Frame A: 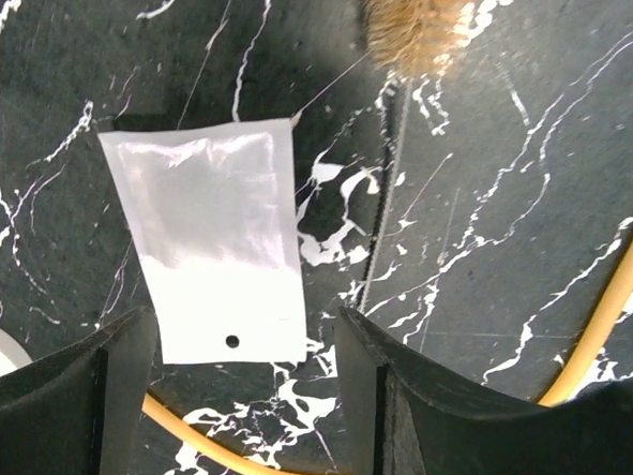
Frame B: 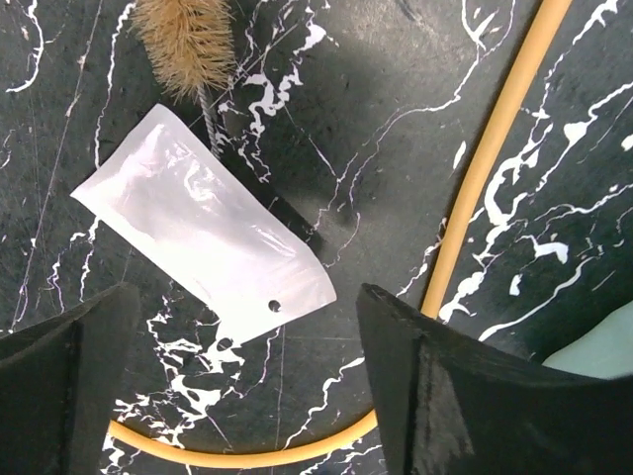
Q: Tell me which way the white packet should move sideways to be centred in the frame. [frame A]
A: right
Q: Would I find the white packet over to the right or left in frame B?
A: left
